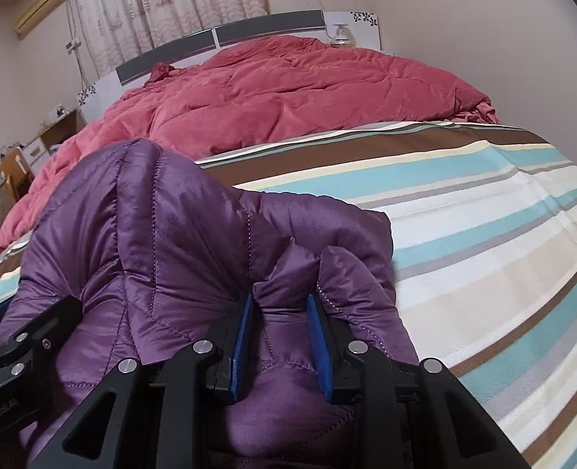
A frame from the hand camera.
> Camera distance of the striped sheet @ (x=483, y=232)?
16.4 centimetres
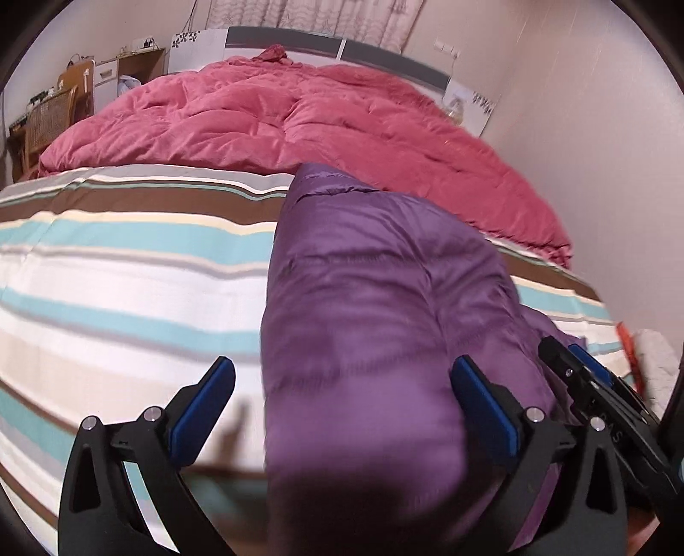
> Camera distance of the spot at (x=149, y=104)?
48.2 centimetres
